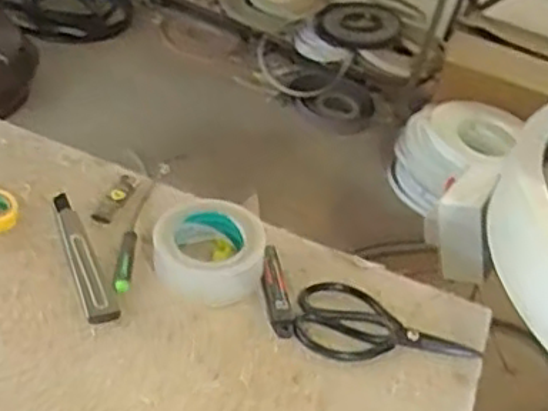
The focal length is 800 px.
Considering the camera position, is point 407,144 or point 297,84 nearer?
point 407,144

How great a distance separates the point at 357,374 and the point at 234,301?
143 mm

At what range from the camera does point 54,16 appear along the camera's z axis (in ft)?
9.055

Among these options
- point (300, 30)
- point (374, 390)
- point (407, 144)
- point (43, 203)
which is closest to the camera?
point (374, 390)

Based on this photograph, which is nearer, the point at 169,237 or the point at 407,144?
the point at 169,237

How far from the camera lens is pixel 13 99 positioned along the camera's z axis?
2.303 meters

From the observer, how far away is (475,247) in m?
1.103

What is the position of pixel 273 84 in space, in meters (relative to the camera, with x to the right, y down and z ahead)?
(-0.002, -0.426, 2.825)

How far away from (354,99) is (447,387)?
6.633 ft

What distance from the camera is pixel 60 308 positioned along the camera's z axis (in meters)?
0.784

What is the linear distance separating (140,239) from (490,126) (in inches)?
69.23

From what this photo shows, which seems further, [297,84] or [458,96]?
[297,84]

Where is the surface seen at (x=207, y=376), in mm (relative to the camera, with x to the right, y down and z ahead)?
(-62, 159, 746)

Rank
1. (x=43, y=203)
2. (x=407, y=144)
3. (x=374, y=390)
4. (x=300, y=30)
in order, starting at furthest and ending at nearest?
(x=300, y=30) > (x=407, y=144) > (x=43, y=203) > (x=374, y=390)

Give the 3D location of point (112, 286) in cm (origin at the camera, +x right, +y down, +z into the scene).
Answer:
(-16.3, 8.1, 80.7)

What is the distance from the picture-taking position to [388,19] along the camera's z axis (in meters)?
2.715

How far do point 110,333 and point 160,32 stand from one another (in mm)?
2216

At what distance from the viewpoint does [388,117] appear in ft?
8.781

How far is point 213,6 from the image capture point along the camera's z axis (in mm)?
2843

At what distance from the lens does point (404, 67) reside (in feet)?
8.864

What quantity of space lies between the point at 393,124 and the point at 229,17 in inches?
27.78

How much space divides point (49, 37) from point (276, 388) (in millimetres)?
2339

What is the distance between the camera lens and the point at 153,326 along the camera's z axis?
2.569 feet
